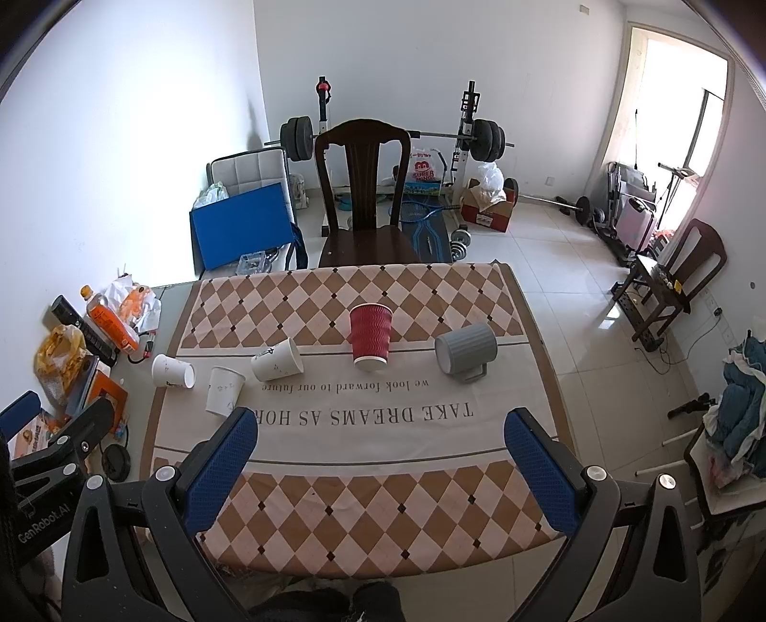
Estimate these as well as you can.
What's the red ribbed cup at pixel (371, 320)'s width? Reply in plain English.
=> The true width of the red ribbed cup at pixel (371, 320) is 7.7cm.
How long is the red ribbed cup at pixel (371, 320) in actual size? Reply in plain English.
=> The longest side of the red ribbed cup at pixel (371, 320) is approximately 13.2cm.
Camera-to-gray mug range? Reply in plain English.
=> The photo places the gray mug at a depth of 53.6cm.
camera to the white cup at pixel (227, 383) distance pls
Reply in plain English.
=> The white cup at pixel (227, 383) lies at roughly 50.4cm from the camera.
